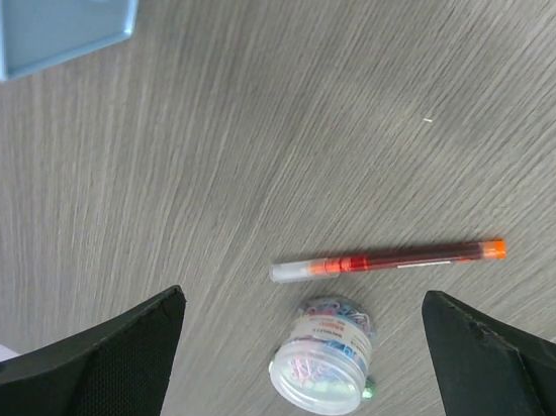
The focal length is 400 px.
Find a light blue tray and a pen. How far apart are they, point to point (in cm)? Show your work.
Light blue tray: pixel (37, 34), depth: about 14.8 cm
Pen: pixel (489, 249), depth: about 21.2 cm
Gap in the image plane: about 21.4 cm
Depth gap = 21.2 - 14.8 = 6.4 cm
Distance = sqrt(gap in the image plane^2 + depth gap^2) = sqrt(21.4^2 + 6.4^2) = 22.3 cm
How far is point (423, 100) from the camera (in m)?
0.18
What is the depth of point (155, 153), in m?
0.24
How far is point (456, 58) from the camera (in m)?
0.17
